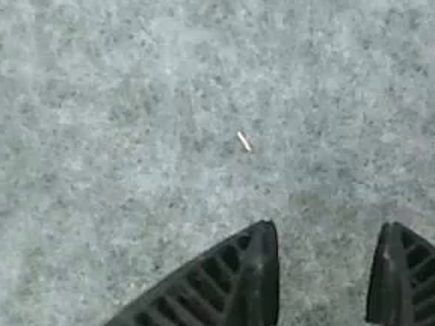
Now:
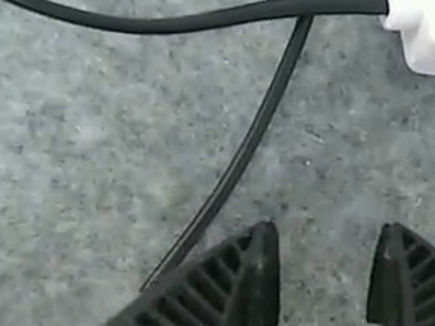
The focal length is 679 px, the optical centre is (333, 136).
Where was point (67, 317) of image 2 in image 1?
[366, 226]
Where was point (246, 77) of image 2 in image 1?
out of view
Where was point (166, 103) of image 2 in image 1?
out of view
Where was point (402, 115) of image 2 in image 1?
out of view
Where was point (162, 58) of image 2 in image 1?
out of view
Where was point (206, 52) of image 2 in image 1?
out of view
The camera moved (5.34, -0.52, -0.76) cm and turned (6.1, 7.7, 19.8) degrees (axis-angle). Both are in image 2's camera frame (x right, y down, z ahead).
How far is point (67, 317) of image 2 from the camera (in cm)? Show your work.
Match in image 1: (366, 226)
Lens distortion: small
Corrected for the turn = (366, 226) rotated by (-6.1, -7.7, -19.8) degrees = (318, 298)
Shift in x = 318 - 67 = 251 px
Pixels from centre = 318 - 333 = -15 px
Depth = (focal length × move right - pixels from centre × move ahead) / shift = (679 × 5.34 - (-15) × (-0.76)) / 251 = (3625.86 - 11.4) / 251 = 3614.46 / 251 = 14.4 cm
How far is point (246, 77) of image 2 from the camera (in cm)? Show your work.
Match in image 1: out of view, so can't triangulate
Depth ≈ 16.6 cm
